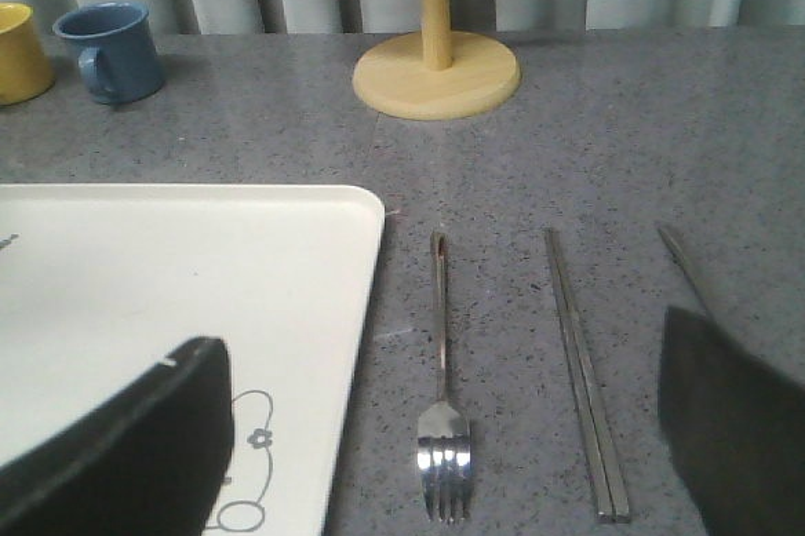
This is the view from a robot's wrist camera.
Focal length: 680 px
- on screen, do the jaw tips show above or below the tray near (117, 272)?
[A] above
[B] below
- B
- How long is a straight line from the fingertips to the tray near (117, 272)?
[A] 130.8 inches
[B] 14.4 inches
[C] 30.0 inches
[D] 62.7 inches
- B
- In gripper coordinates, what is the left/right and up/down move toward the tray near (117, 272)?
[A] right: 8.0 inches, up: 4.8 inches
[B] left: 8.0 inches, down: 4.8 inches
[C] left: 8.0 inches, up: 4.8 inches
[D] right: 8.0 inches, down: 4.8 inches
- B
